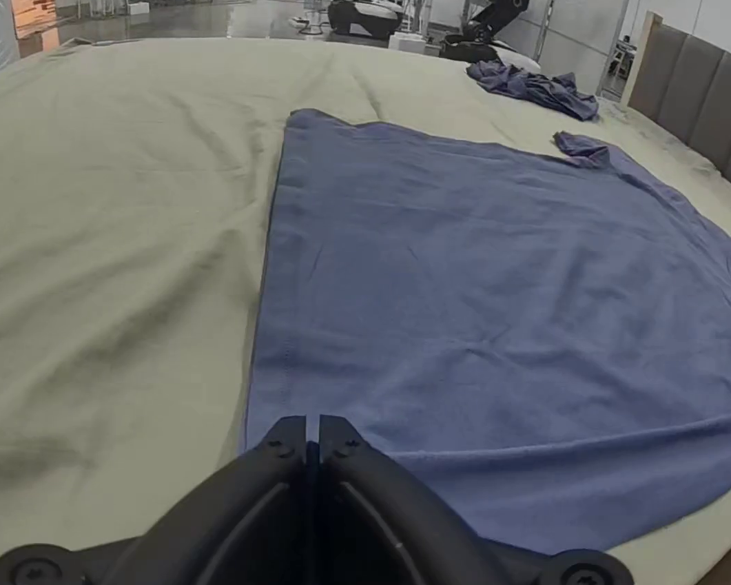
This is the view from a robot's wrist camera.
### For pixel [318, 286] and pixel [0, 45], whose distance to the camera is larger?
pixel [0, 45]

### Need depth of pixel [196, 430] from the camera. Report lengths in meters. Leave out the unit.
0.17

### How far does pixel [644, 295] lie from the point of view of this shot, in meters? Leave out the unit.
0.31

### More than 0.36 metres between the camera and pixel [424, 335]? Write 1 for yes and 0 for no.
0

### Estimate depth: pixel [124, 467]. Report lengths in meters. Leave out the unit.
0.14

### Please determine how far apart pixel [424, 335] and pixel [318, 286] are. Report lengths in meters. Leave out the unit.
0.07

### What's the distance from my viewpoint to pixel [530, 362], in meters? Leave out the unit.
0.23

